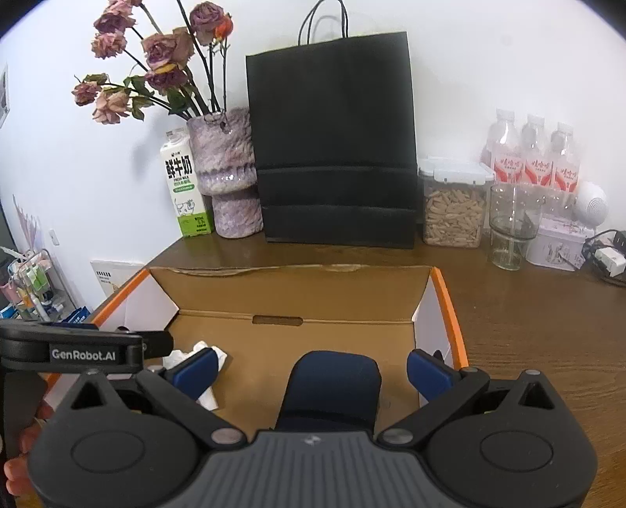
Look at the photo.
<question>If I'm looking through this camera, how far away is the spot at pixel (x=540, y=244)? Answer in inches.</question>
<answer>About 13.2 inches</answer>
<question>From the camera's point of view, is the spot at pixel (x=226, y=150) or the spot at pixel (x=309, y=44) farther away?</question>
<answer>The spot at pixel (x=226, y=150)</answer>
<question>What's the distance between the spot at pixel (x=540, y=244) and the spot at pixel (x=261, y=177)? Answer in inches.</question>
<answer>About 17.9 inches</answer>
<question>which of the spot at pixel (x=118, y=162) and the spot at pixel (x=388, y=284) does the camera see from farther away</question>
<answer>The spot at pixel (x=118, y=162)</answer>
<question>Given the spot at pixel (x=154, y=153) and the spot at pixel (x=261, y=177), return the one closer to the camera.</question>
<answer>The spot at pixel (x=261, y=177)</answer>
<question>How far is the spot at pixel (x=226, y=150) from the spot at pixel (x=118, y=162)? Answer in inches.</question>
<answer>About 19.9 inches</answer>
<question>How far apart are the spot at pixel (x=154, y=153) and the spot at pixel (x=309, y=44) in real space, point to point? Answer in inches.</question>
<answer>About 19.9 inches</answer>
